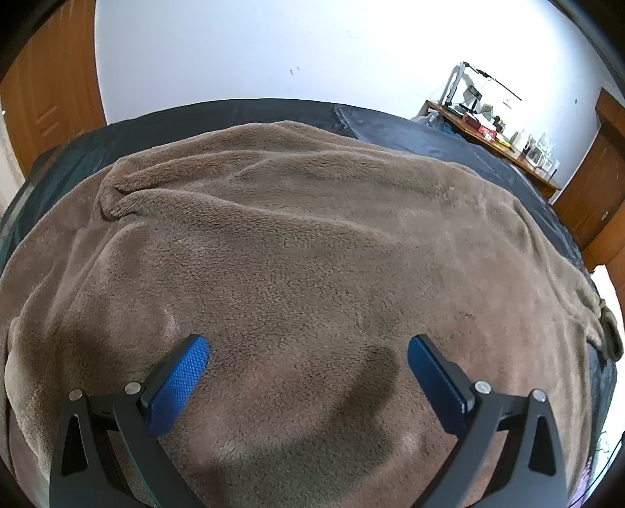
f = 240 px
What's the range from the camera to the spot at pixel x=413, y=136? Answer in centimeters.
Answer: around 34 cm
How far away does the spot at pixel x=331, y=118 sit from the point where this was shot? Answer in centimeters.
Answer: around 32 cm
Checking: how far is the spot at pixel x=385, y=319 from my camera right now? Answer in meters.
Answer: around 0.13 m
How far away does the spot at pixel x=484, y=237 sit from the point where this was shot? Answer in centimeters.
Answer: around 18 cm
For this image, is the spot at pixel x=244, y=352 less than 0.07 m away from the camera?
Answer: no
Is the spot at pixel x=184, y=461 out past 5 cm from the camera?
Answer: yes
